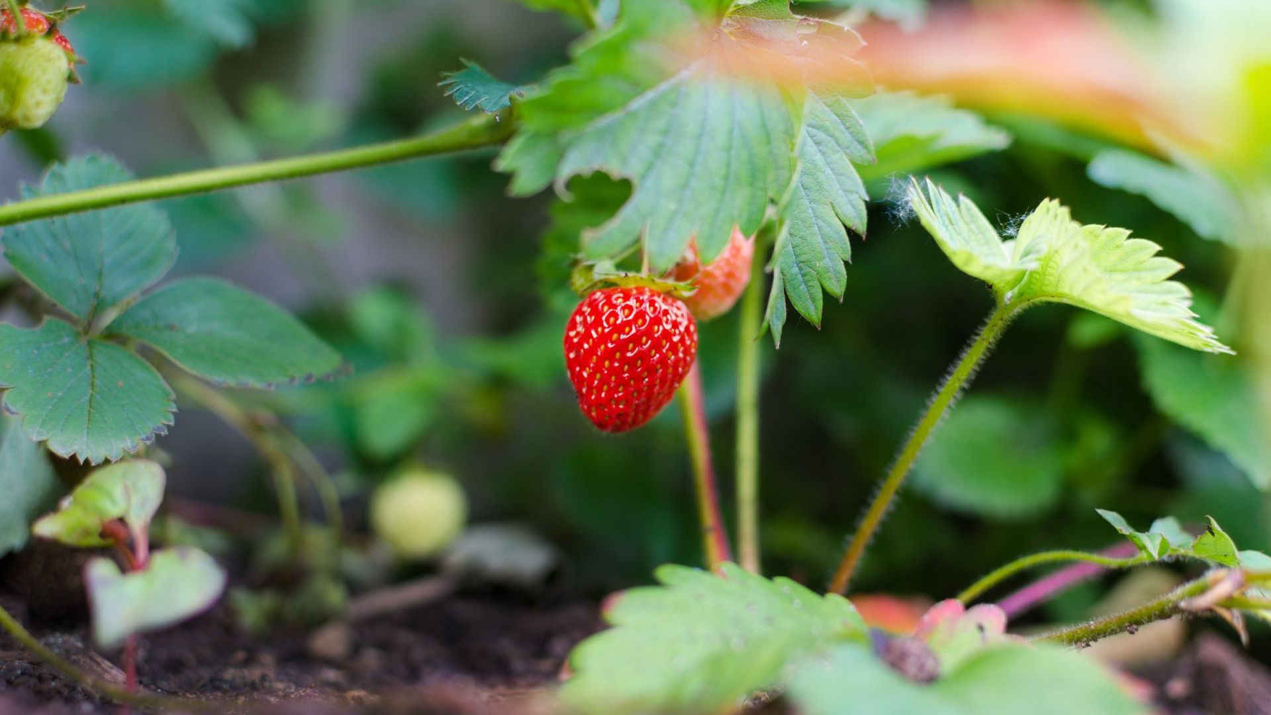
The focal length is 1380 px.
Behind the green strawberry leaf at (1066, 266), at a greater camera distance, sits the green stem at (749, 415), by 6.1cm.
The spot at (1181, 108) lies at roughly 28.5cm from the camera.
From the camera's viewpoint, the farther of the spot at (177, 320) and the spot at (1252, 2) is the spot at (1252, 2).
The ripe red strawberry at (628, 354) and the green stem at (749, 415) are 5.4cm apart.
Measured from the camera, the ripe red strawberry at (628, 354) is 18.6cm away.
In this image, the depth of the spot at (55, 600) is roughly 20.6cm.
